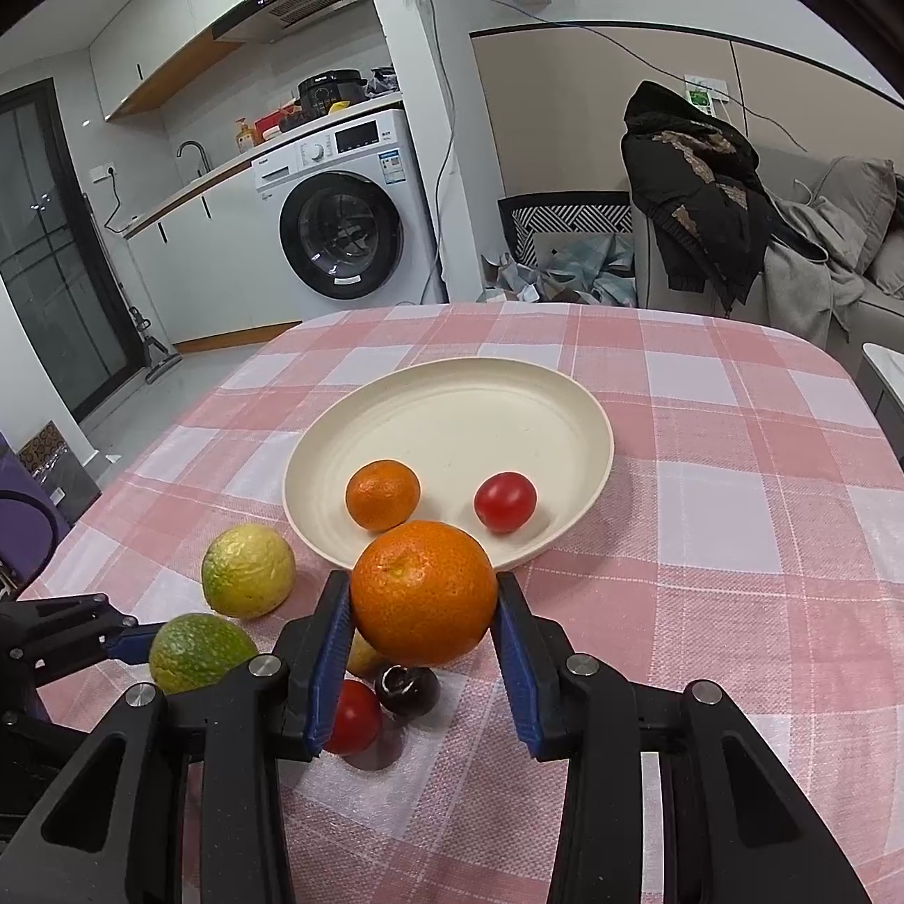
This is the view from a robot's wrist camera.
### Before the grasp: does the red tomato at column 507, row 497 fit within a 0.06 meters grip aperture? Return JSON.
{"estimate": true}

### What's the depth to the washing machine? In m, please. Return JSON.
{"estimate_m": 1.318}

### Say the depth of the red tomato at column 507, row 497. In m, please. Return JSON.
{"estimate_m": 0.203}

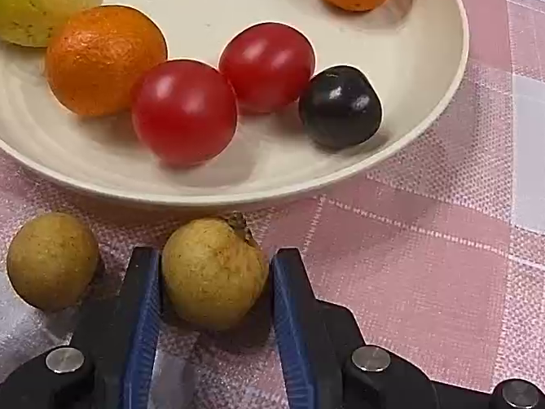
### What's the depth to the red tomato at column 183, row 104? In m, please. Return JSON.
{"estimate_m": 0.138}

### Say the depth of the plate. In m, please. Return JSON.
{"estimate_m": 0.183}

